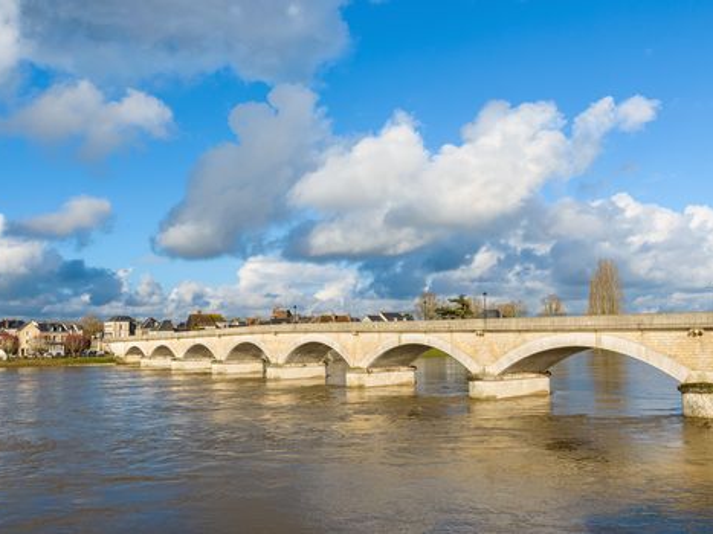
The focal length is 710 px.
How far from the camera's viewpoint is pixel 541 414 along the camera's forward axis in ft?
125

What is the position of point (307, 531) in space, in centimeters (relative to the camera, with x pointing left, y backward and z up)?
(120, -1718, -647)

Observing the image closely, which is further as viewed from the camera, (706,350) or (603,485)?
(706,350)

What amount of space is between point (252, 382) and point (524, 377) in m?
32.2

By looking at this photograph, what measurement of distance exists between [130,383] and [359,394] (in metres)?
31.3

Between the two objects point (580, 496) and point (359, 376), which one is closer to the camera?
point (580, 496)

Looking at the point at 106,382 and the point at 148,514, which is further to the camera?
the point at 106,382

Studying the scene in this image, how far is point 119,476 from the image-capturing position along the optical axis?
78.6ft

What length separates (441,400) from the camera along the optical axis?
153 ft

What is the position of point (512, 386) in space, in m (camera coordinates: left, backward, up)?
(-9.59, -44.33, -7.43)

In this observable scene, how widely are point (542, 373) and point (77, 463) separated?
31.0 metres

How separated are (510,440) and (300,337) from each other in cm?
3879

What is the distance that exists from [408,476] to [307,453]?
5.77m

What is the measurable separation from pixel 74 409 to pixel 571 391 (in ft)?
112

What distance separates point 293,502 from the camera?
2010cm

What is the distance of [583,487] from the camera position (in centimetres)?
2180

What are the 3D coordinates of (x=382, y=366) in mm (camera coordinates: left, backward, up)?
(-2093, -58065, -8217)

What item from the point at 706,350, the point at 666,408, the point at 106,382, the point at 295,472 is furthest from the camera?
the point at 106,382

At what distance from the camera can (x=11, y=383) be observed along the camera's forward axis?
237 feet

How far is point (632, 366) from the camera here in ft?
252

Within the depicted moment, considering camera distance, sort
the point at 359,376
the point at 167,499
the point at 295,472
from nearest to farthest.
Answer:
1. the point at 167,499
2. the point at 295,472
3. the point at 359,376

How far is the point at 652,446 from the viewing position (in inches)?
1105

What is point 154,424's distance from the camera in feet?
124
